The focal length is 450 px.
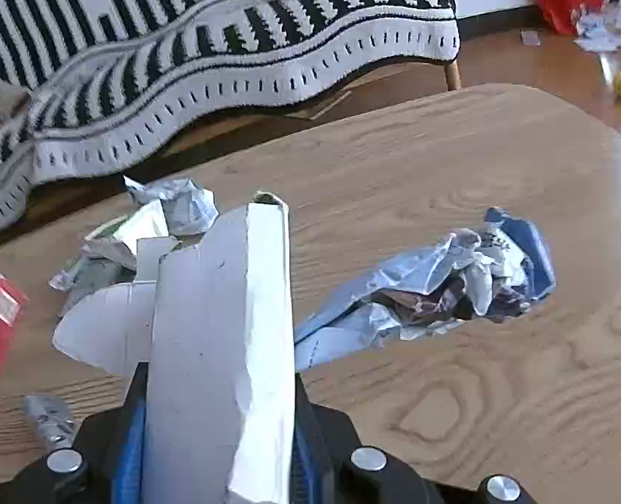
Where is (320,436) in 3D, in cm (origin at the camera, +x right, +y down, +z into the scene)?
(0.3, 3.8, 8.8)

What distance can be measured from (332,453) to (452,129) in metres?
0.456

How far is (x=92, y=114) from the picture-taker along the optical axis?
0.920m

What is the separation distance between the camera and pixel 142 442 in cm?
8.7

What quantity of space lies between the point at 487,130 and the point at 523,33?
5.955 ft

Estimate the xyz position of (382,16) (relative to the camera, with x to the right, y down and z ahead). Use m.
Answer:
(0.189, -0.542, 0.942)

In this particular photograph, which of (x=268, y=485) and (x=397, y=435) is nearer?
(x=268, y=485)

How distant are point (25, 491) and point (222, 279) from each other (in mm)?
67

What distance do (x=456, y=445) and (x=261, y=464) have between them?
0.196 m

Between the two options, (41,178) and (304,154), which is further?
(41,178)

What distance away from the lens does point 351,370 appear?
29.2cm

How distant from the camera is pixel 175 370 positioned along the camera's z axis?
98 millimetres

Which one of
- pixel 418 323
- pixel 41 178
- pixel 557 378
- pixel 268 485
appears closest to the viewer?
pixel 268 485

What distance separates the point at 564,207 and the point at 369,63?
768 mm

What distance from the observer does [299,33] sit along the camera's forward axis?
932 mm

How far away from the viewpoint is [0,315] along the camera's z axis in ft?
0.565

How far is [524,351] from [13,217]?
115.0cm

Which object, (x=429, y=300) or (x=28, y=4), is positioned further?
(x=28, y=4)

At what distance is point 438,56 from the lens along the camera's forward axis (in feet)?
3.351

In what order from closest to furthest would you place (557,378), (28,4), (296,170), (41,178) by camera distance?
1. (557,378)
2. (296,170)
3. (41,178)
4. (28,4)

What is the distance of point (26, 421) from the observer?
310mm

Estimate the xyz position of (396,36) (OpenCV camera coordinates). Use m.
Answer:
(0.223, -0.506, 0.974)

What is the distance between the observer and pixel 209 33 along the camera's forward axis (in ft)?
3.185
